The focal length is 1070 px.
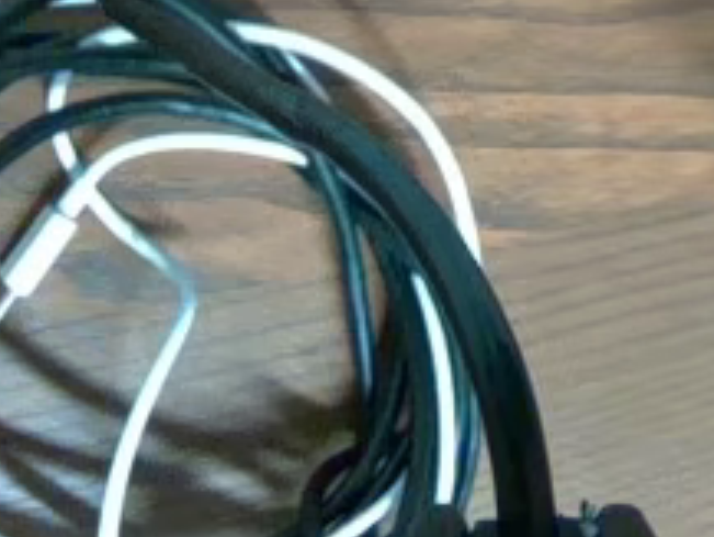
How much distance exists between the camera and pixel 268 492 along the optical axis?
0.248m

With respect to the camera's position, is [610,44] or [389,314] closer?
[389,314]

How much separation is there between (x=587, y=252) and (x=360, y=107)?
0.229 ft

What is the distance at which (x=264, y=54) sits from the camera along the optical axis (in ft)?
0.758

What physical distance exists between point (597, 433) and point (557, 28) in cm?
10.4

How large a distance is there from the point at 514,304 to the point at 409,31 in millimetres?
71

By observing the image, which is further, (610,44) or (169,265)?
(610,44)

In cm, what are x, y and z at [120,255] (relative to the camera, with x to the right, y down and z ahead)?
(-4.8, -0.3, 23.6)

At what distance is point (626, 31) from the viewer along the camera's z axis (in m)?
0.271

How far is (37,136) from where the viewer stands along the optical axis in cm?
21.9

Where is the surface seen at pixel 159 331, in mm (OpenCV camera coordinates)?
(-41, 13, 239)

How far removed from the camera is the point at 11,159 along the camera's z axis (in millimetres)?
219

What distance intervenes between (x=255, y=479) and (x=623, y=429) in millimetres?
96

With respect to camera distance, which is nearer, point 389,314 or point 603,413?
point 389,314

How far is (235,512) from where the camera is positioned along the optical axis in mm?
246

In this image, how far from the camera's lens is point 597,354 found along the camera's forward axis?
0.893 ft

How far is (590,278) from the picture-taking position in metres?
0.271

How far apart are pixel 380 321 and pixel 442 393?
33 mm

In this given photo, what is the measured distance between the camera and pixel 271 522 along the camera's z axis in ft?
0.814

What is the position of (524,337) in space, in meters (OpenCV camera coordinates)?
(0.042, 0.017, 0.266)

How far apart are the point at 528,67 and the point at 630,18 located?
0.110 ft
